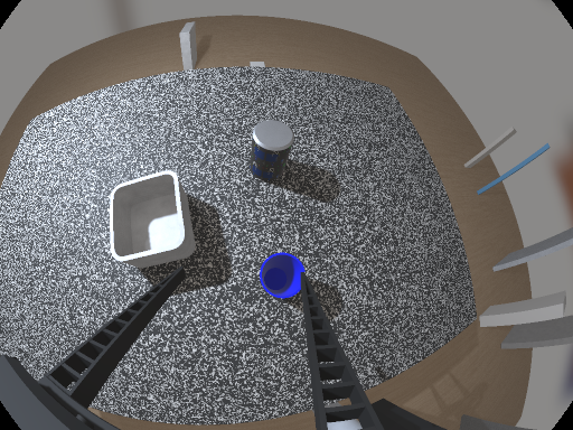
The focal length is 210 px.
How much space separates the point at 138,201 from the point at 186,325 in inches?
10.12

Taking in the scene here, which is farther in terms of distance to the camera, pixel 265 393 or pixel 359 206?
pixel 359 206

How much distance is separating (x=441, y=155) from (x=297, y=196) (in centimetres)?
259.8

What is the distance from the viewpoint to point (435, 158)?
2.004 meters

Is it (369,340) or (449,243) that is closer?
(369,340)

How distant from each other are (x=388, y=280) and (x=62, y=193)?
82.2 cm

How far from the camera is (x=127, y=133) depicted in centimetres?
41.5

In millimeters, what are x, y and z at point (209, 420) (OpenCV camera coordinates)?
(-141, 377, 240)

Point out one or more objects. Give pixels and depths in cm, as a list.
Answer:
- cup [281, 274]: 37.0 cm
- can [270, 149]: 33.9 cm
- bin [150, 221]: 35.5 cm

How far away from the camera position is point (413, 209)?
1.620ft

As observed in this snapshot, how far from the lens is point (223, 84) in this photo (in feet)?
1.746

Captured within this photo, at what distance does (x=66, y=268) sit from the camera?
0.273 meters

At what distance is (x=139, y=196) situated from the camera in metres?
0.344

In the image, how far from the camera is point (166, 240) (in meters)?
0.350

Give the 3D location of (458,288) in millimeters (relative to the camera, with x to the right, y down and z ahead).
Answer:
(487, 208, 438)

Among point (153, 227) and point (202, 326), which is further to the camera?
point (153, 227)

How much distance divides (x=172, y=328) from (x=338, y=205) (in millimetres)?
410

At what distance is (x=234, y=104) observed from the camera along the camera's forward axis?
1.659 ft
